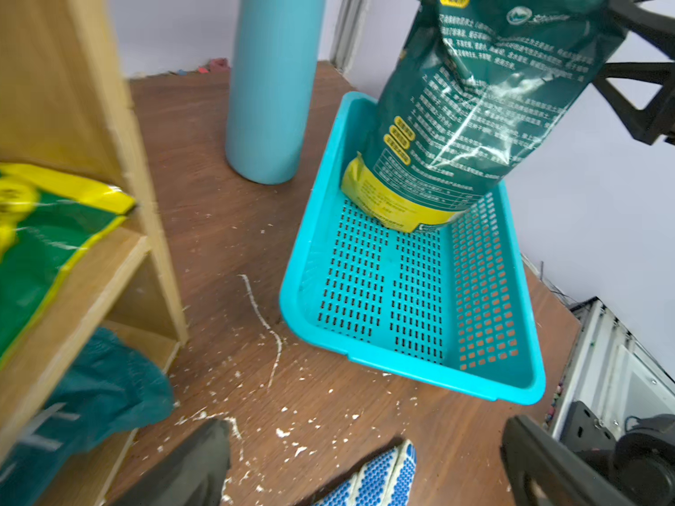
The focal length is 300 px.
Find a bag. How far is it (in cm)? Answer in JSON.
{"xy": [498, 62], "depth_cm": 28.0}
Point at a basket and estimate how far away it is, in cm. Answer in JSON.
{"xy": [415, 303], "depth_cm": 40.9}
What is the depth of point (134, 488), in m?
0.07
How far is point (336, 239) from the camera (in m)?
0.41
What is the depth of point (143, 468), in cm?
23.5
